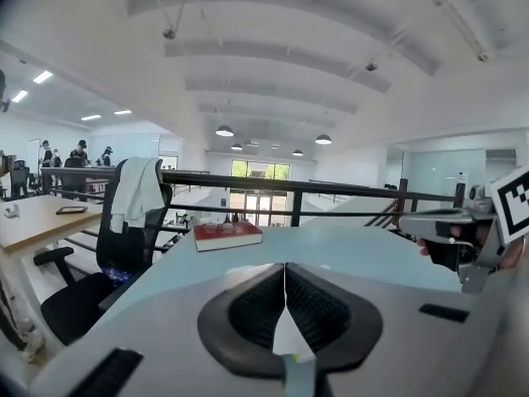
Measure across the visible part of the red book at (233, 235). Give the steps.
True size ≈ 27.2 cm
Edge pixels: (193, 238), (262, 233)
Apparent size = √((262 - 193)² + (238 - 233)²) = 69 px
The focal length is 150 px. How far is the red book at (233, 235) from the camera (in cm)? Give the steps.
Distance from the camera = focal length · true size / apparent size = 150 · 27.2 / 69 = 59.1 cm
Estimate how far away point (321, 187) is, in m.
1.076
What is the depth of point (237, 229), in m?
0.624
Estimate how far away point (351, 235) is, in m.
0.804
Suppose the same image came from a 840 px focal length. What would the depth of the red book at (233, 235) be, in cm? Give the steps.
Distance from the camera = focal length · true size / apparent size = 840 · 27.2 / 69 = 331.1 cm
